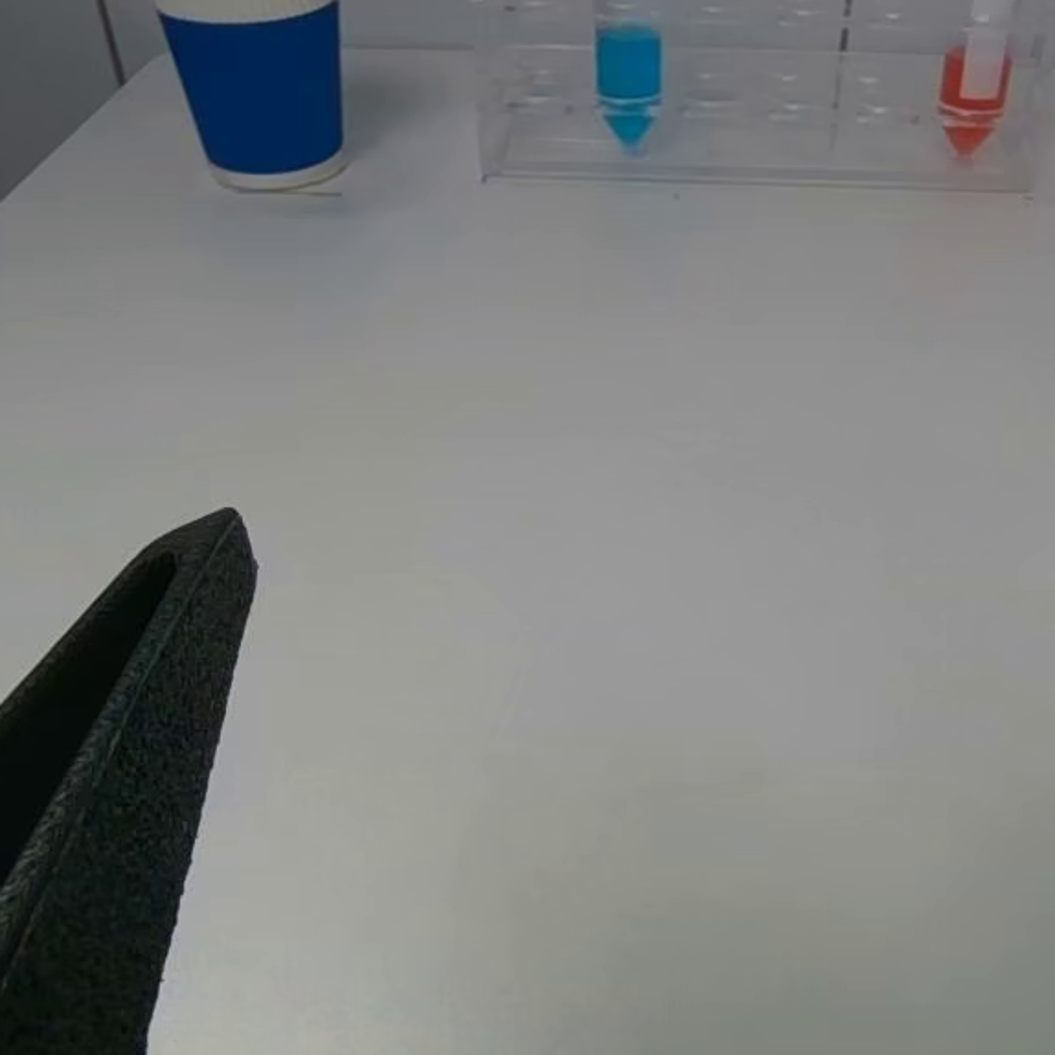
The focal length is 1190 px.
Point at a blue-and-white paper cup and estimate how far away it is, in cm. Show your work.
Pixel: (271, 114)
Opposite edges: (175, 58), (339, 55)
Size in the image = sqrt((339 - 175)^2 + (58 - 55)^2) = 164 px
Actual size: about 6.4 cm
Distance = focal length * actual size / size in the image = 1190 * 6.4 / 164 = 46.4 cm
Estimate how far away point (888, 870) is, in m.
0.253
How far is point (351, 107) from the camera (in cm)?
58.8
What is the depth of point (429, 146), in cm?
55.0
